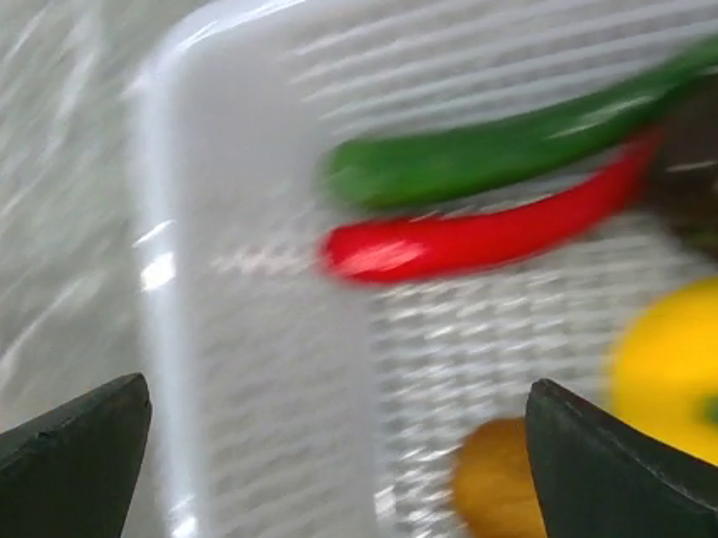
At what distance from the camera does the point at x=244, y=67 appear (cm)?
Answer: 24.5
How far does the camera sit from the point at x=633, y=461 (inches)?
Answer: 3.7
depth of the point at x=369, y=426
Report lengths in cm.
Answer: 30.9
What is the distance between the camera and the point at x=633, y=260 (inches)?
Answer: 10.6
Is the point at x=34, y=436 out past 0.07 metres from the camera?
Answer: yes
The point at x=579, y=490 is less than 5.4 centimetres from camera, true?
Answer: no
